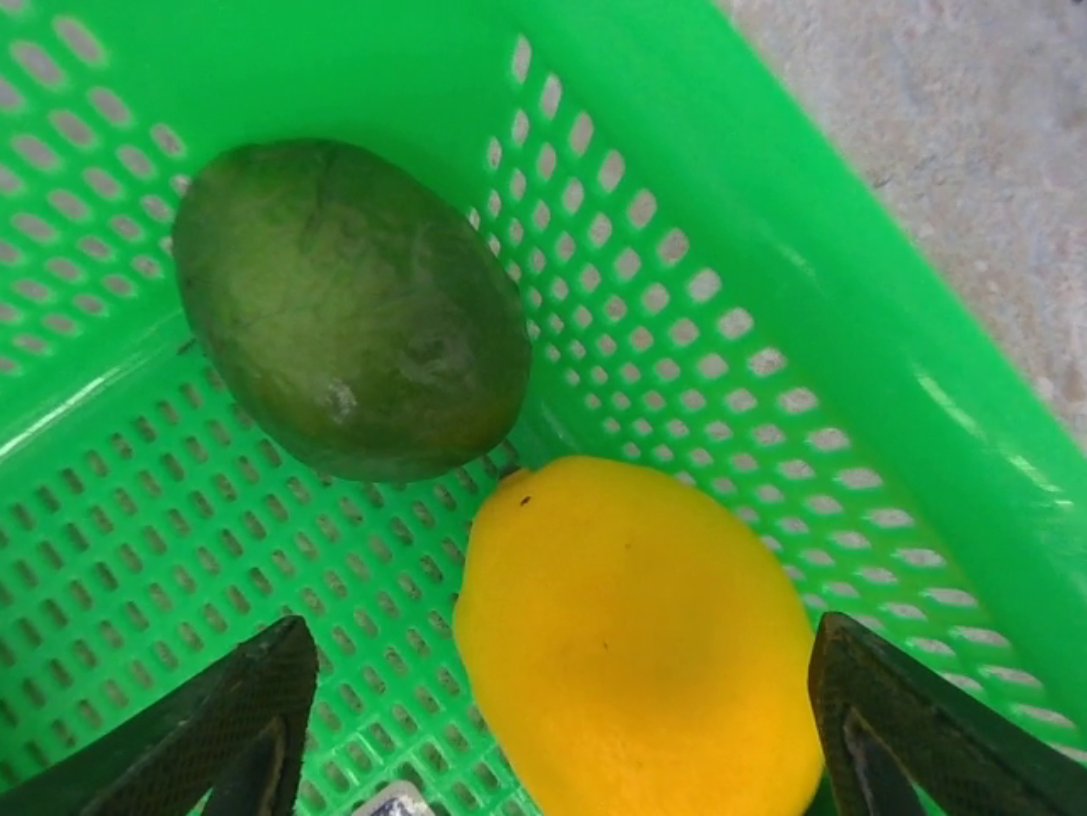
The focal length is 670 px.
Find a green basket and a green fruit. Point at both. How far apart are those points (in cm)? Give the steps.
Green basket: at (744, 335), depth ~ 9.9 cm
Green fruit: at (352, 310), depth ~ 11.3 cm
Gap in the image plane ~ 6.3 cm
Depth gap = 11.3 - 9.9 = 1.4 cm
Total distance = sqrt(gap in the image plane**2 + depth gap**2) = sqrt(6.3**2 + 1.4**2) = 6.5 cm
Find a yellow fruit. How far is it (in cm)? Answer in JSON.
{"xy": [632, 633], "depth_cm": 11.0}
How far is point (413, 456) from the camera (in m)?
0.125
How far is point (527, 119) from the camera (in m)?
0.107
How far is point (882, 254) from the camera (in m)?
0.083
